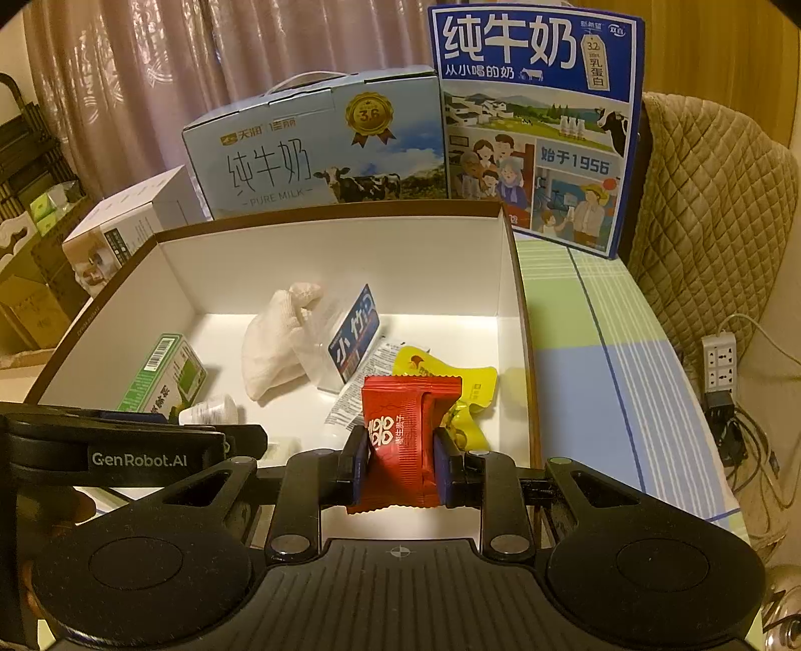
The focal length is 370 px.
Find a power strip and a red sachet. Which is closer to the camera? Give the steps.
Power strip: at (719, 346), depth ≈ 50.9 cm
Red sachet: at (404, 407), depth ≈ 14.0 cm
Comparison: 14.0 < 50.9
Closer: red sachet
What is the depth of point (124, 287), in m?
0.28
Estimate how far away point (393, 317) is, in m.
0.35
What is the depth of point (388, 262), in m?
0.31
